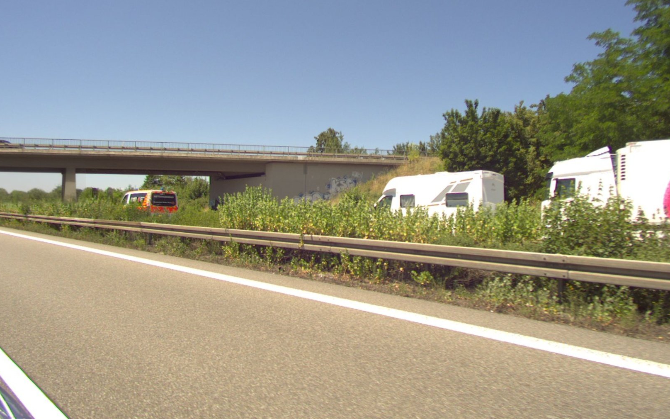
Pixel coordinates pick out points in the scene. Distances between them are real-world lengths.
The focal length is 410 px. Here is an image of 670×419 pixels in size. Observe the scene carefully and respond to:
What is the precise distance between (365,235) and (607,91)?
2383cm

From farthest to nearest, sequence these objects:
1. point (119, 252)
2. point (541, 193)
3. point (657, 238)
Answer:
point (541, 193), point (119, 252), point (657, 238)

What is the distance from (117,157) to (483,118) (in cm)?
3442

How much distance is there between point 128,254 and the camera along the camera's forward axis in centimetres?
1141

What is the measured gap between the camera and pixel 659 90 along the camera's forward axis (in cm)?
2265

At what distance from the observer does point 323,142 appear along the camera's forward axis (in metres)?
62.0

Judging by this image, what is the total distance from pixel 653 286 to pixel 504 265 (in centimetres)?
161

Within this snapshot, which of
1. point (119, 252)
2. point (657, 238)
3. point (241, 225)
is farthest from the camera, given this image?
point (119, 252)

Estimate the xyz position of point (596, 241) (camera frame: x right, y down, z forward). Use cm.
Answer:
(367, 43, 587)

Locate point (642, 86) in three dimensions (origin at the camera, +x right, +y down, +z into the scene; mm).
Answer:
(17311, -6721, 23249)

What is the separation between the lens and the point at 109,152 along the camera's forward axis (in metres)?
39.7

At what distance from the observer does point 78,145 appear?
3944cm

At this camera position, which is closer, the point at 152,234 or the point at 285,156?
the point at 152,234

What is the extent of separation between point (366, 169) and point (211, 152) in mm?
16318

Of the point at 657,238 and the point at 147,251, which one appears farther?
the point at 147,251

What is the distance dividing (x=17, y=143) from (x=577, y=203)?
154 feet

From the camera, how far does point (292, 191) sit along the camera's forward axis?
42997 millimetres

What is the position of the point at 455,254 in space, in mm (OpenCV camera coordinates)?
(1808, 650, 6283)

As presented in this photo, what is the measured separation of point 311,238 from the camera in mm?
8131

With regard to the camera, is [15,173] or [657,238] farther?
[15,173]

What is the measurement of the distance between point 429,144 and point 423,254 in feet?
188

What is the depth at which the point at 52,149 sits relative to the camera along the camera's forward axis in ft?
128

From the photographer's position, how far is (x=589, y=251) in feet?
18.4
